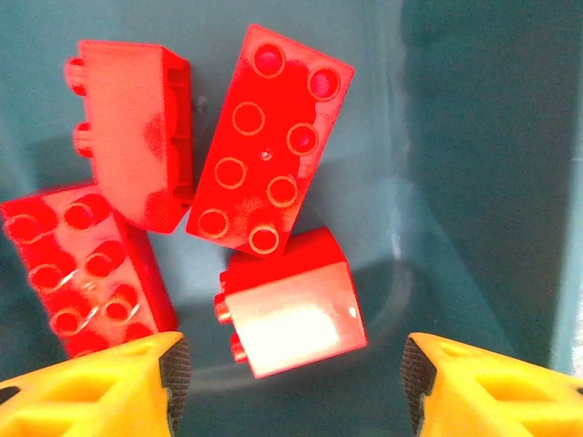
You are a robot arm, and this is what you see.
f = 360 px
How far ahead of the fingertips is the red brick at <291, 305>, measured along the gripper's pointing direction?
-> 0.017 meters
